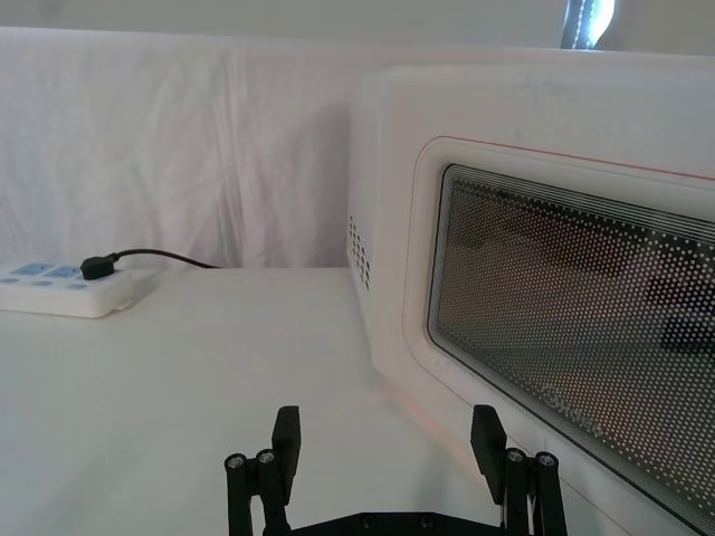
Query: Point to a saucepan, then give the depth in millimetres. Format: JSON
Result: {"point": null, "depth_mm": null}
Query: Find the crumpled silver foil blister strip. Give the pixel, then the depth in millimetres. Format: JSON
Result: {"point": null, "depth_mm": null}
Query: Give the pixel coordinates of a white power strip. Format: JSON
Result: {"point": [60, 287]}
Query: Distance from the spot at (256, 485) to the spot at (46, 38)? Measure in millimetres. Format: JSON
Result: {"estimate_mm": 657}
